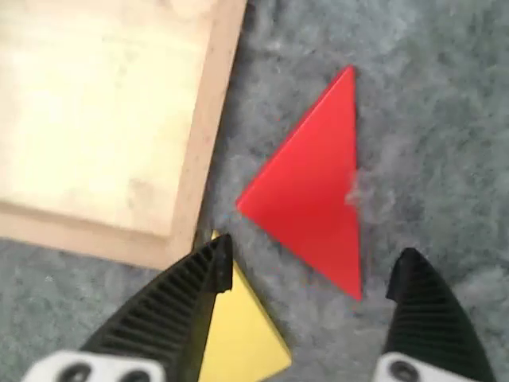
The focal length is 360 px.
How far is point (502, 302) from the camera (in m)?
0.166
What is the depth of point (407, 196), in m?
0.155
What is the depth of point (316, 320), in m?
0.164
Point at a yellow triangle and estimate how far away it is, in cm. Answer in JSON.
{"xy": [235, 335], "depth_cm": 16.2}
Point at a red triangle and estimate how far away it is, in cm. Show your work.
Pixel: (315, 191)
Edge pixels: (248, 186), (354, 182)
Span in pixels = sqrt((354 - 248)^2 + (186 - 182)^2) = 106 px
Physical span: about 4.4 cm
Distance from the camera = focal length * physical span / span in pixels = 360 * 4.4 / 106 = 14.9 cm
